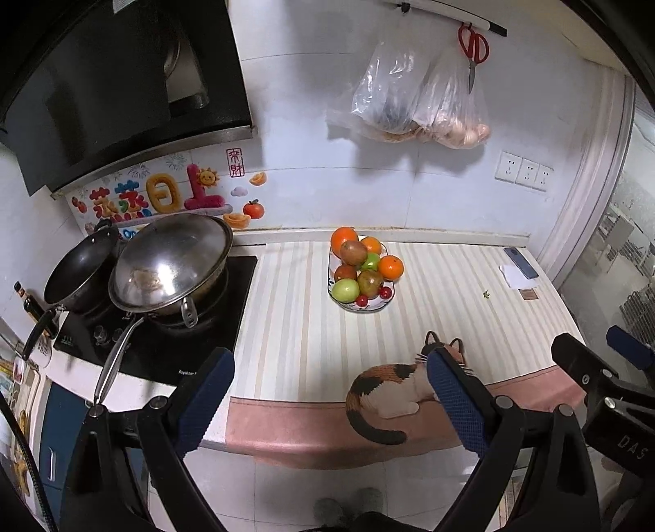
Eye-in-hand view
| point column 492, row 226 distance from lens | 0.726 m |
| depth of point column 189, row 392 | 0.074 m |
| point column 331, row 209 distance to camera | 0.688 m |
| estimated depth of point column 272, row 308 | 0.575 m |
